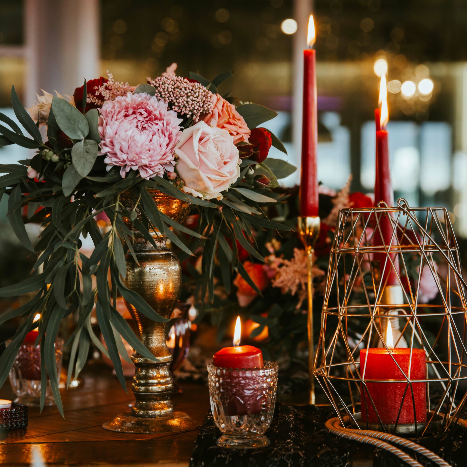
The width of the red taper candle seen at (385, 194) is 22 millimetres.
Taking its longest dimension, the ornate urn vase seen at (152, 333) measures about 289 millimetres.
The distance of the gold candlestick holder seen at (309, 245) from the red taper candle seen at (385, 194) is about 123 millimetres.
The longest measurement of the gold candlestick holder seen at (309, 245) is around 250 millimetres.
The physical length of the red taper candle seen at (385, 194) comes to roughly 268 millimetres.
